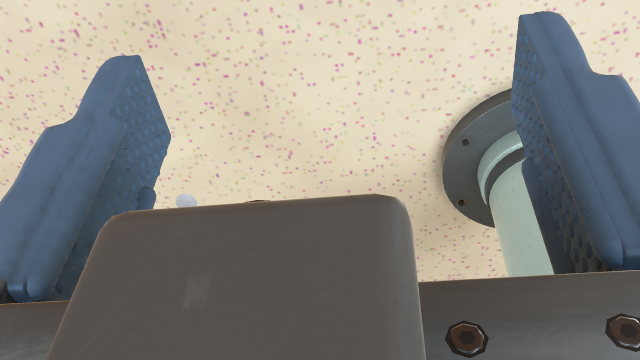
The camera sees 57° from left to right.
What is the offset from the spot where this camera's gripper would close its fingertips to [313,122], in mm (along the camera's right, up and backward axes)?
(-19, 121, -1352)

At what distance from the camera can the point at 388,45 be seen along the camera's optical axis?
1349 mm

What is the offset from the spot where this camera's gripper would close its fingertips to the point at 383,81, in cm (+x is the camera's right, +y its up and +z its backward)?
(15.1, 21.1, -126.0)

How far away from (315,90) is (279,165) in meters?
0.268

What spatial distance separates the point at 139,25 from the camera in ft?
4.389

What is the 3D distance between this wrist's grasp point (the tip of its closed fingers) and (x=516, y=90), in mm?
48

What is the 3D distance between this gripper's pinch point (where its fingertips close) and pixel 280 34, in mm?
1227

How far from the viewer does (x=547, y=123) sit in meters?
0.113

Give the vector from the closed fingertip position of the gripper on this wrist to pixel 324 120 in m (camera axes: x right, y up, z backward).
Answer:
(0.009, 0.126, -1.346)

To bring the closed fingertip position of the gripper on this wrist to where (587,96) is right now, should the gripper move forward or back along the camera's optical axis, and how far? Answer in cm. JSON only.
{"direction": "back", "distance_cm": 4.4}

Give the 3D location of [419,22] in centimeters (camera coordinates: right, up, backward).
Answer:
(22.2, 35.1, -130.7)

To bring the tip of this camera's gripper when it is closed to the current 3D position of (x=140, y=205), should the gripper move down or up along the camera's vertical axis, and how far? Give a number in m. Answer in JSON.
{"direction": "down", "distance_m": 0.032}

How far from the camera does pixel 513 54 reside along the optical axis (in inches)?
53.28

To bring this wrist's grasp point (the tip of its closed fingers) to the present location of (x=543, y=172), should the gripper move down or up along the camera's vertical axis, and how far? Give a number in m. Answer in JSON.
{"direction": "down", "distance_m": 0.025}

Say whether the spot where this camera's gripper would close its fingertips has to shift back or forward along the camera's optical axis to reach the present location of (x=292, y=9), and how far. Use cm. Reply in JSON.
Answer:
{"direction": "forward", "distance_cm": 114.1}

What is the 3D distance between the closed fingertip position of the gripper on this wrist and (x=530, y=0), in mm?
1248

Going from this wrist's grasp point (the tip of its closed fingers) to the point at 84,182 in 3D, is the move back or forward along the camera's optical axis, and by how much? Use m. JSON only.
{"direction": "back", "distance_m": 0.039}

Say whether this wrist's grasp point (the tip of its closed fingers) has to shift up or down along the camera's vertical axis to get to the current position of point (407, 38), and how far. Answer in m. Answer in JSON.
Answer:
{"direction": "up", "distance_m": 0.296}

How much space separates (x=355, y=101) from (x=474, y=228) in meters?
0.586

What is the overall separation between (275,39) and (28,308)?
1.315m
